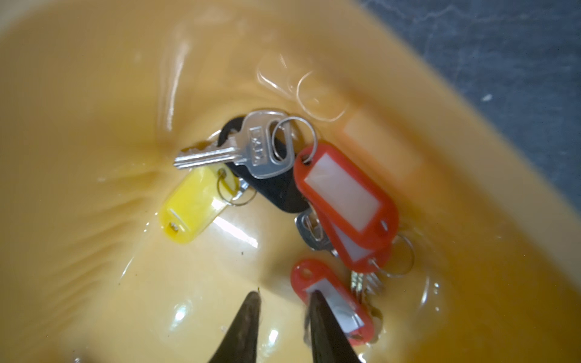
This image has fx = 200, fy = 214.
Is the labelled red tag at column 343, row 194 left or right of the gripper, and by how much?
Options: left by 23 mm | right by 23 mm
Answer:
right by 23 mm
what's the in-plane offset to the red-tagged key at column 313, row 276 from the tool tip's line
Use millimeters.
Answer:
right by 13 mm, up by 8 mm
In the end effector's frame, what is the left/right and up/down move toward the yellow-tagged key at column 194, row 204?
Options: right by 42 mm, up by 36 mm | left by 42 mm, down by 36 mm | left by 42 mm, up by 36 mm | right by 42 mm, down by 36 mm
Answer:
left by 42 mm, up by 36 mm
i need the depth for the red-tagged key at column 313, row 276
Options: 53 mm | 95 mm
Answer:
95 mm
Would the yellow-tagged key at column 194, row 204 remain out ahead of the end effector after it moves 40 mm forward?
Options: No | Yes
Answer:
No
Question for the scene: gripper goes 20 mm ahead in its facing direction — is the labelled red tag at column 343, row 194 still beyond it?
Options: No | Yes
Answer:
No
